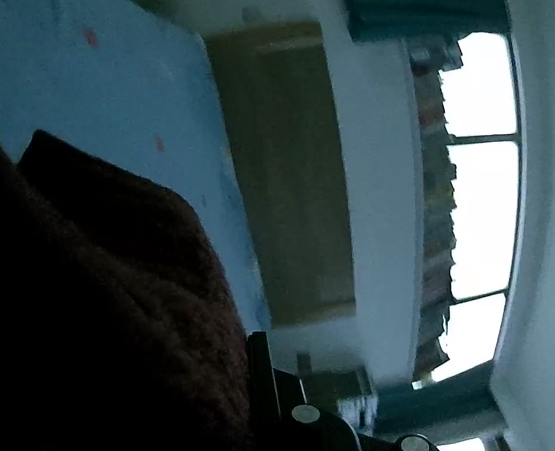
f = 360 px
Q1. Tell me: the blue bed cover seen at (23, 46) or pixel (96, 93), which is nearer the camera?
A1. blue bed cover seen at (23, 46)

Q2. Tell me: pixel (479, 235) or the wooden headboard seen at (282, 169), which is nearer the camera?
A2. wooden headboard seen at (282, 169)

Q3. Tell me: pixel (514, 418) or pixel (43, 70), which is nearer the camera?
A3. pixel (43, 70)

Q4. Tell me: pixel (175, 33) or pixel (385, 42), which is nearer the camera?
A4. pixel (175, 33)

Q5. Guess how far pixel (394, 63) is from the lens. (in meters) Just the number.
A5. 1.76

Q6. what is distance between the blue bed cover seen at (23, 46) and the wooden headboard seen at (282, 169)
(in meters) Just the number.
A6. 1.61

